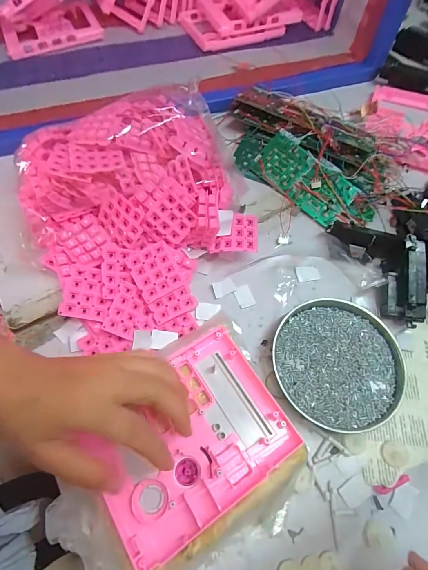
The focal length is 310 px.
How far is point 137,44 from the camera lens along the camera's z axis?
0.573m

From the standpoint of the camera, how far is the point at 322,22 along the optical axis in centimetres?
60.6

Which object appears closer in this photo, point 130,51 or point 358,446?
point 358,446

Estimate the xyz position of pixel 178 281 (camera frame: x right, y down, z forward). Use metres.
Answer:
(-0.041, -0.004, 0.358)

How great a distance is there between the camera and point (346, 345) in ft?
1.136

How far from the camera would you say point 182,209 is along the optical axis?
0.365m

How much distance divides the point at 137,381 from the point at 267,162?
358 mm

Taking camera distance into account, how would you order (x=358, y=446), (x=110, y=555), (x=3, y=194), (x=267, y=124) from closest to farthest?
(x=110, y=555) → (x=358, y=446) → (x=3, y=194) → (x=267, y=124)

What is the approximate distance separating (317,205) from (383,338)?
194mm

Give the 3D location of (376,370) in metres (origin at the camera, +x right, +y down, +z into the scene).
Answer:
(0.171, 0.090, 0.331)

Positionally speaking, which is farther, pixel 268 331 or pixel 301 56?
pixel 301 56

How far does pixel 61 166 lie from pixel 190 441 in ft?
1.088

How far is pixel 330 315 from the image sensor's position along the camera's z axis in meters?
0.364

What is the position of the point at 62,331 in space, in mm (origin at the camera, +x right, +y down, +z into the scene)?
(-172, 52, 356)

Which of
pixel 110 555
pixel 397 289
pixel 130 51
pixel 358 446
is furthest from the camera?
pixel 130 51

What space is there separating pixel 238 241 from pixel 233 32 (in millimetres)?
445

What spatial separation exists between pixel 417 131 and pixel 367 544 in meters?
0.577

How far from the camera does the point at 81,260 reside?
35.5 cm

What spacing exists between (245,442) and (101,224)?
0.927 feet

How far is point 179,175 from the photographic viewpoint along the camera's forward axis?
373 millimetres

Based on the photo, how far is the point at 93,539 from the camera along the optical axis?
246 millimetres

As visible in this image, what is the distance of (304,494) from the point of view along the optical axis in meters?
0.294

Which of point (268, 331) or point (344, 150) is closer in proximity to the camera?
point (268, 331)
